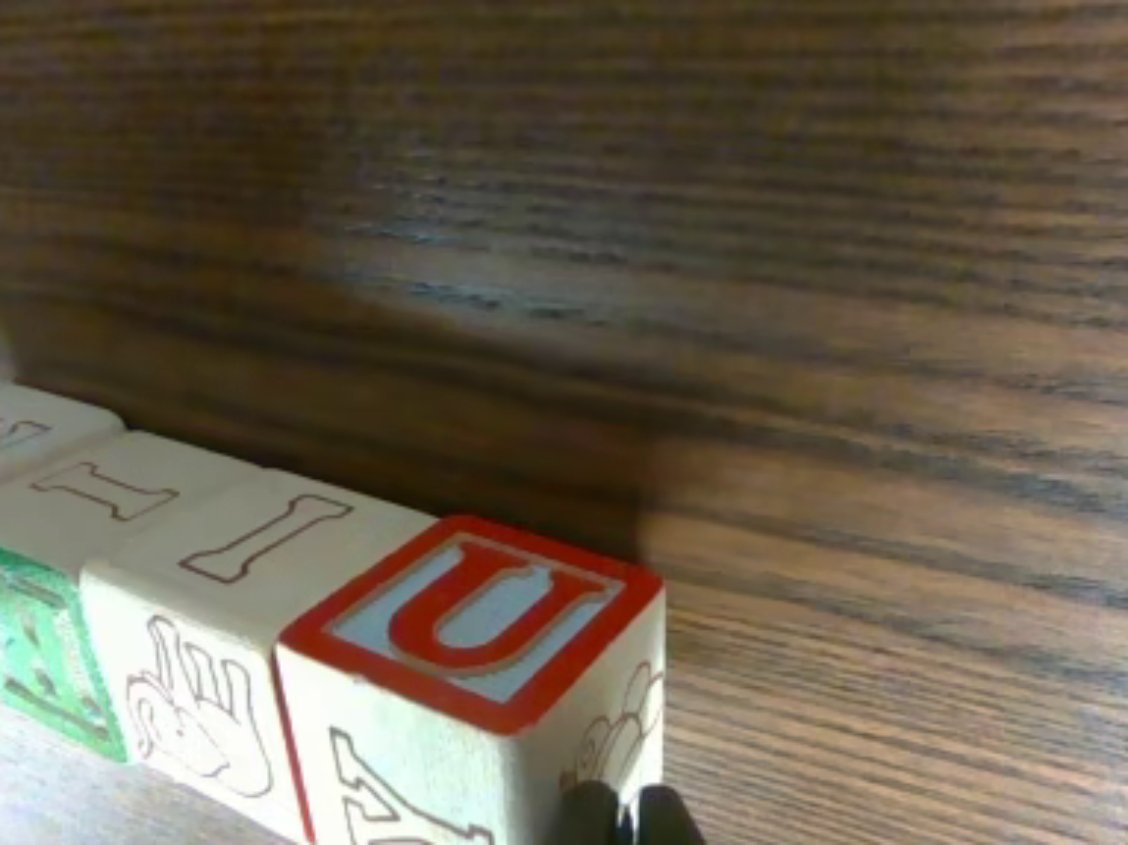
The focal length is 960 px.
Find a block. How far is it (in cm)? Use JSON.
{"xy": [472, 669], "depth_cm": 9.3}
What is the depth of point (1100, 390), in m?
0.087
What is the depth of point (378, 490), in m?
0.131
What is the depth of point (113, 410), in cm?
14.9
